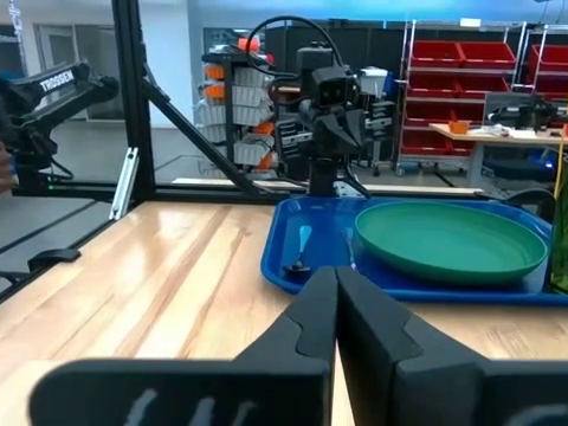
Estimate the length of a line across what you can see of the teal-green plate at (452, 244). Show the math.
Physical size: about 23.4 cm
Opposite edges: (355, 225), (540, 262)
Size in pixels = sqrt((540 - 355)^2 + (262 - 225)^2) = 189 px
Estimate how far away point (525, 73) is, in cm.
375.9
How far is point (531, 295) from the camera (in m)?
0.40
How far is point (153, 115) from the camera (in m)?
0.71
